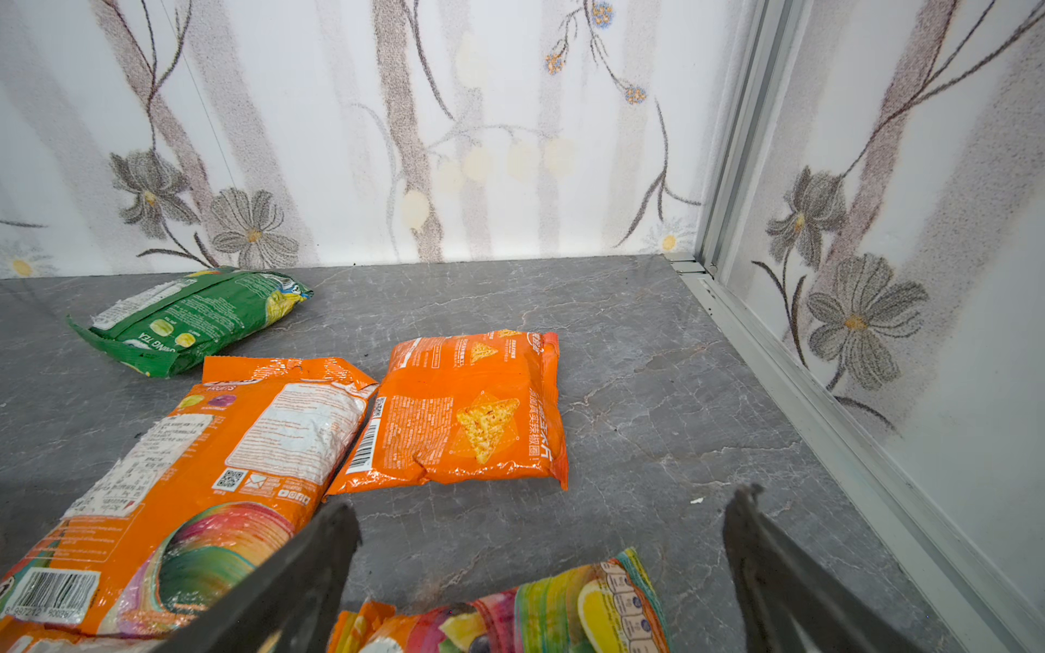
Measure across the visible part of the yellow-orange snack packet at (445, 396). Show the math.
Real size ≈ 10.1 cm
Opposite edges: (444, 337), (447, 483)
Size in pixels = sqrt((447 - 444)^2 + (483 - 337)^2) = 146 px
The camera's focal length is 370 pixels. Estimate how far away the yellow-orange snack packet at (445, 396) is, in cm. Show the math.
Depth = focal length * real size / size in pixels = 370 * 10.1 / 146 = 25.6 cm
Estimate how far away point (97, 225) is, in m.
0.446
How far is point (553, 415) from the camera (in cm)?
24.6
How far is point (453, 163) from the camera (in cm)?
44.8
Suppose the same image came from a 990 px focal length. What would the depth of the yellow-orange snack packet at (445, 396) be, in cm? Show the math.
Depth = focal length * real size / size in pixels = 990 * 10.1 / 146 = 68.5 cm
